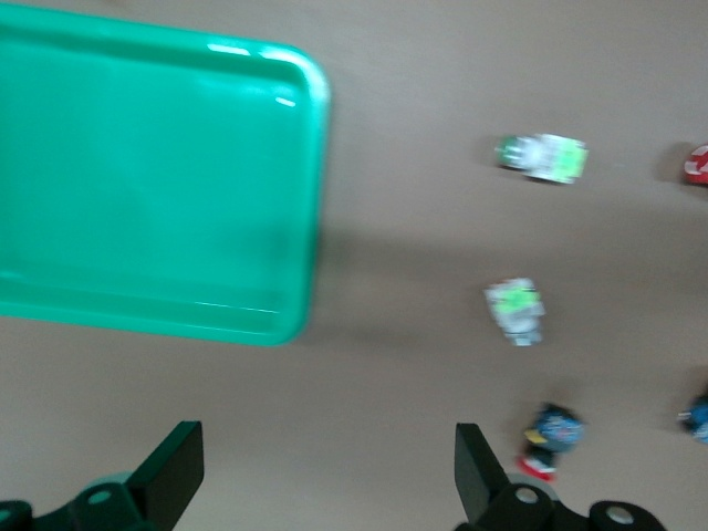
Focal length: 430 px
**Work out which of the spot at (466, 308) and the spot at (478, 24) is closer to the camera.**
The spot at (478, 24).

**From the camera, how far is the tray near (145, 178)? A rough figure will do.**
400 mm.

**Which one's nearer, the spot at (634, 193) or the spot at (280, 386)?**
The spot at (634, 193).

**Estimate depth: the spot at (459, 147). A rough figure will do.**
391 mm.

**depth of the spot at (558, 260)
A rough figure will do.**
422 mm.

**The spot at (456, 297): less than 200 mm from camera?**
No.

